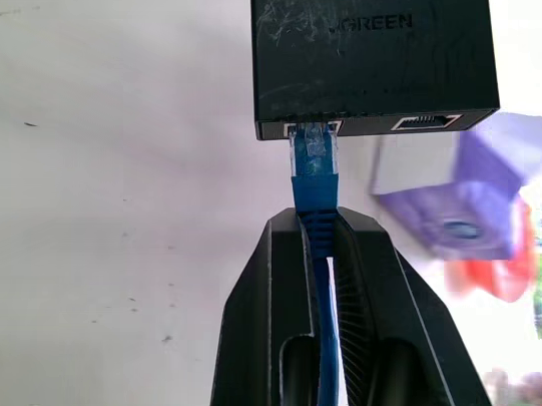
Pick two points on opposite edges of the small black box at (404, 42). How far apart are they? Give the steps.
True span ≈ 5.2 cm
Edges: (253, 47), (492, 40)
Span in pixels = √((492 − 253)² + (47 − 40)²) = 239 px
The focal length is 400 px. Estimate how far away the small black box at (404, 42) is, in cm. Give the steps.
Depth = focal length × true span / span in pixels = 400 × 5.2 / 239 = 8.7 cm
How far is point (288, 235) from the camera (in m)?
0.08
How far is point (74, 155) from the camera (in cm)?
14.3
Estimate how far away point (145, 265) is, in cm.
15.7
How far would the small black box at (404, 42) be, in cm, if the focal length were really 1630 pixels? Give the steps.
Depth = focal length × true span / span in pixels = 1630 × 5.2 / 239 = 35.5 cm
